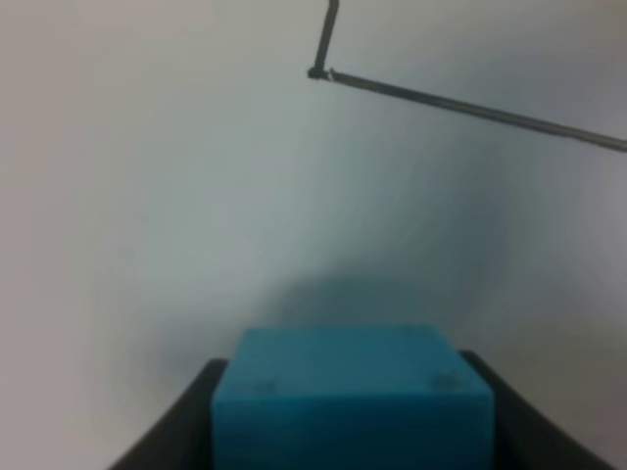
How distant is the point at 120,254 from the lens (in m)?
0.167

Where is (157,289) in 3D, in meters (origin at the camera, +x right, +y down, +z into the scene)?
(-0.044, 0.015, 0.166)

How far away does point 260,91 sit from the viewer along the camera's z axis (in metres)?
0.160

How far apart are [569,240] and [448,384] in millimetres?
68

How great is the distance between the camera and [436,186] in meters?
0.158

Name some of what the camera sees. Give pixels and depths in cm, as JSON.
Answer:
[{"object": "light blue block", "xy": [353, 397], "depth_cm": 10.5}]

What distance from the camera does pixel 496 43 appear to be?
155 millimetres

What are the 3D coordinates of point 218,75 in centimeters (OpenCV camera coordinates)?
(-2.6, -4.3, 16.0)

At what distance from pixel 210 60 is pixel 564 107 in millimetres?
93

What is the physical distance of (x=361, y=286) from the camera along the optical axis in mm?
163

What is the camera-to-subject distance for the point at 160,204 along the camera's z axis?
165 mm

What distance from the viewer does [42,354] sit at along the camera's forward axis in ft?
0.559

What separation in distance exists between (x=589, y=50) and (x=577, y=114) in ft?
0.053

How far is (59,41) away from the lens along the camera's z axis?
0.538 feet

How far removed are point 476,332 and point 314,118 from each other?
0.236 feet
